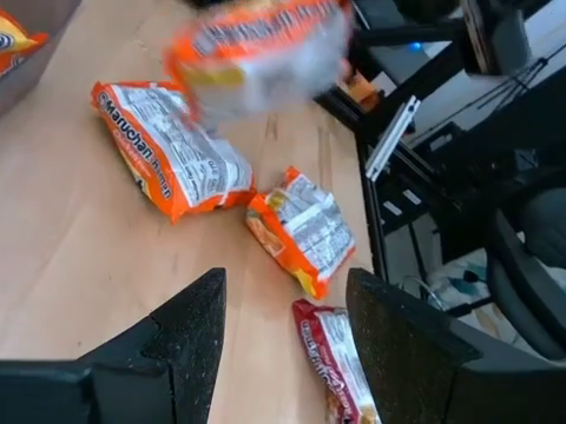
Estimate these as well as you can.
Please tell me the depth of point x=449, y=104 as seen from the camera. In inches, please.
127 inches
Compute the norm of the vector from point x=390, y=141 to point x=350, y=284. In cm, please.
57 centimeters
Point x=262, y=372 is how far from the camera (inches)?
11 inches
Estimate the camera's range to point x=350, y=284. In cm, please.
10 centimeters
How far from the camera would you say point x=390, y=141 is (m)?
0.64 meters
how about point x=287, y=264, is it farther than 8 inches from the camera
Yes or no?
Yes
